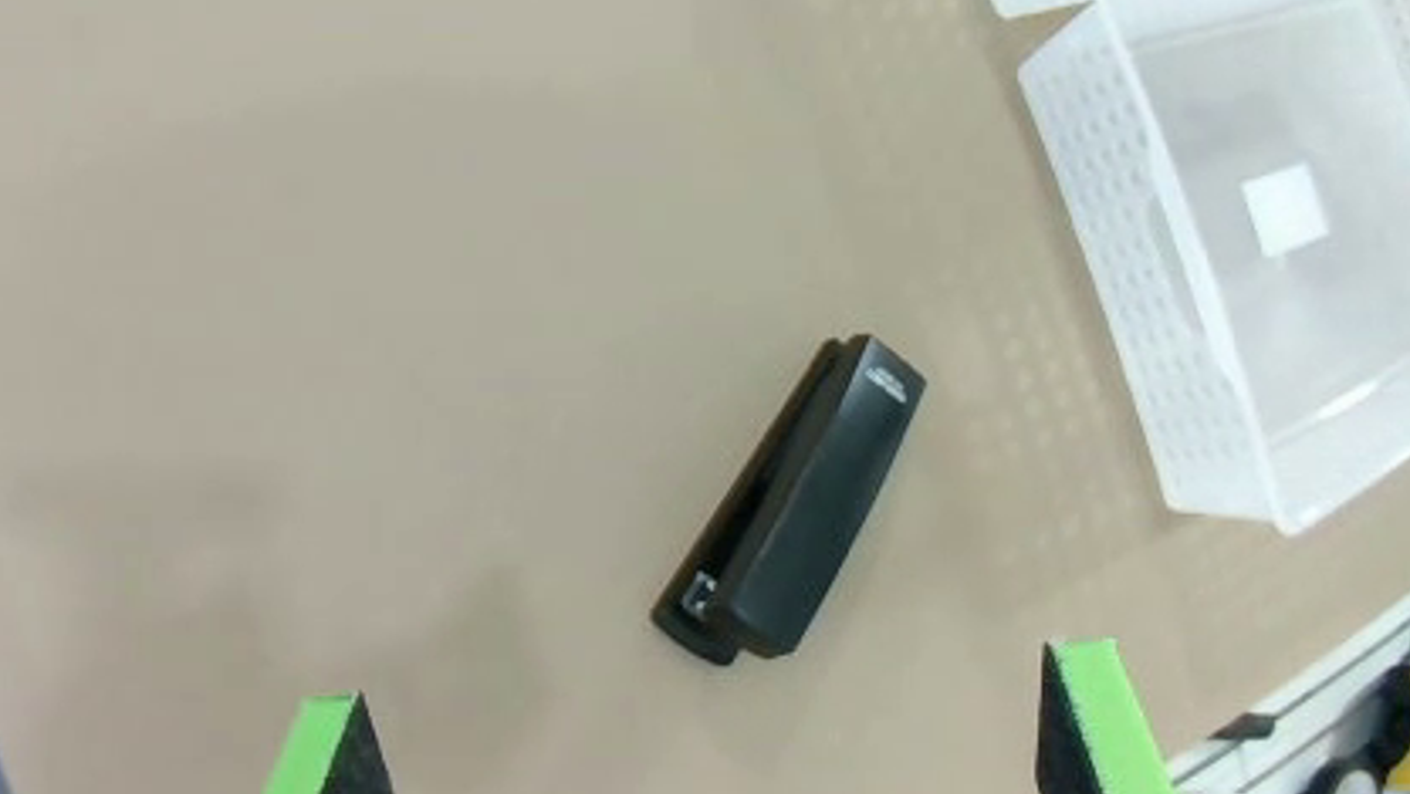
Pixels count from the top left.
Q: Need to know how long the black stapler at (745,592) is before moving on. Measure in meters. Tell me briefly.
A: Roughly 0.118 m at its longest.
